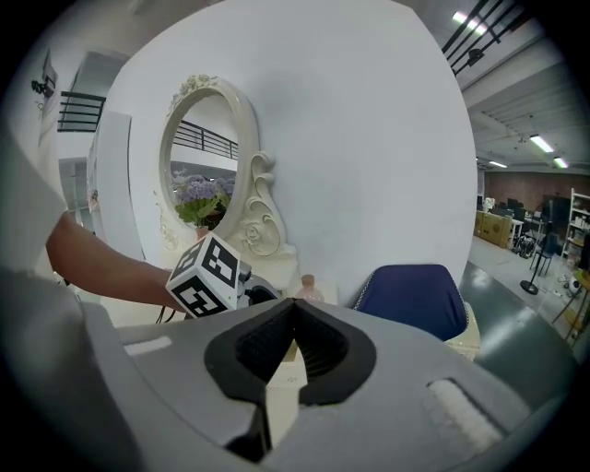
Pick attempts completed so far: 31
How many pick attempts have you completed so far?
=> I have completed 31 pick attempts so far.
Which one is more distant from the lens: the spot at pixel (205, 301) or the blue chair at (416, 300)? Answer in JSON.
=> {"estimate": "blue chair at (416, 300)"}
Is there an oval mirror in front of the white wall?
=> Yes, there is an oval mirror with an ornate frame.
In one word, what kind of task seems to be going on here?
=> Manipulation
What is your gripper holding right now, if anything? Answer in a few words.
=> Nothing that I can see.
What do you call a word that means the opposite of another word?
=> A word that means the opposite of another is called an antonym.
